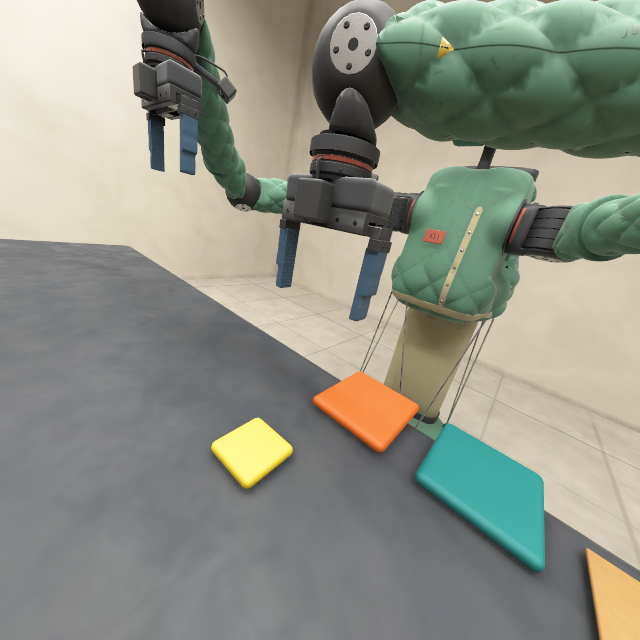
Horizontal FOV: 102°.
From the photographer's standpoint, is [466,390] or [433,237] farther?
[466,390]

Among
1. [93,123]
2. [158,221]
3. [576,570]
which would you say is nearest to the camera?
[576,570]

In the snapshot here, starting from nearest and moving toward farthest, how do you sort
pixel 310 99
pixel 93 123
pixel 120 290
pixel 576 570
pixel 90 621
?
pixel 90 621 < pixel 576 570 < pixel 120 290 < pixel 93 123 < pixel 310 99

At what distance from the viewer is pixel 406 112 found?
0.231 meters

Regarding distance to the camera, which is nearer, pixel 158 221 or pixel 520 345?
pixel 520 345

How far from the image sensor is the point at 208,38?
15.71 inches

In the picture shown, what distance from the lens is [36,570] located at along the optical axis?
12.9 centimetres

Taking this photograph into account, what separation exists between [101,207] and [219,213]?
1.155 metres

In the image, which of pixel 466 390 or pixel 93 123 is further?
pixel 93 123

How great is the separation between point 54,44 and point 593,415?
4872 millimetres

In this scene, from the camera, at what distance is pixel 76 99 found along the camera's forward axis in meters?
2.014

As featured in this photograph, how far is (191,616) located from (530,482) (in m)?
0.270

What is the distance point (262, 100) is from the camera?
3057 millimetres

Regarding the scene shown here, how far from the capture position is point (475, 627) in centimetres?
14.1

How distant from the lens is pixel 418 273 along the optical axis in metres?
0.844

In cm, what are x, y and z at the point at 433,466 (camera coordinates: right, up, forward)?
(9.9, -12.8, 22.3)

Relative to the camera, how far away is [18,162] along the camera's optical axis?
1921mm

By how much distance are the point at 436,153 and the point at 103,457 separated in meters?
3.094

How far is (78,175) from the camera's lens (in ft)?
7.127

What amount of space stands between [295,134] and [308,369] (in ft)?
13.425

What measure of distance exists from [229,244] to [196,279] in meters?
0.634

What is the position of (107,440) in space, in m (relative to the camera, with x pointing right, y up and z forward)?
(-0.166, -0.094, 0.201)

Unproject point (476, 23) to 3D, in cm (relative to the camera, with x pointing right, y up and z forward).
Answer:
(10.9, 20.6, 17.8)
